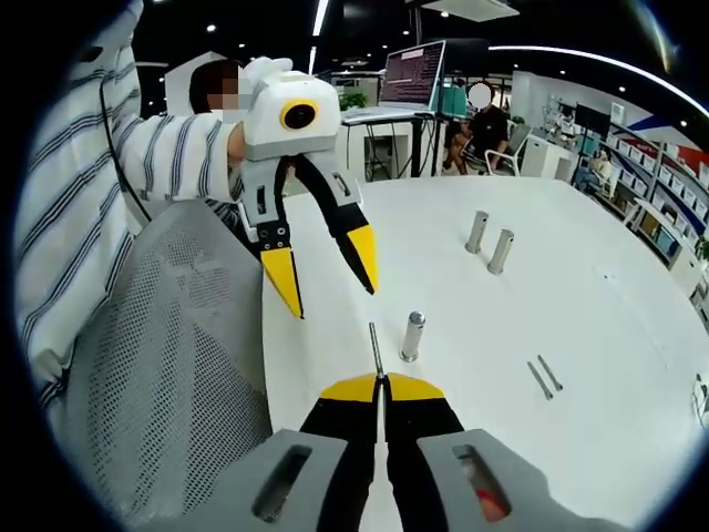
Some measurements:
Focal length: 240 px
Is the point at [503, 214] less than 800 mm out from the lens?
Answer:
Yes
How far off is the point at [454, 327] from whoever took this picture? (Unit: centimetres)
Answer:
~24.2 cm
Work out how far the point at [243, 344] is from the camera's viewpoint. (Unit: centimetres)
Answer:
~23.8 cm
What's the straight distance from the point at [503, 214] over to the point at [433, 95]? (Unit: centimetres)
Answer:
~37.6 cm
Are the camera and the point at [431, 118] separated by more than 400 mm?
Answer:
Yes
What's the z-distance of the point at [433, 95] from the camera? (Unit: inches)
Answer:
~19.4 in
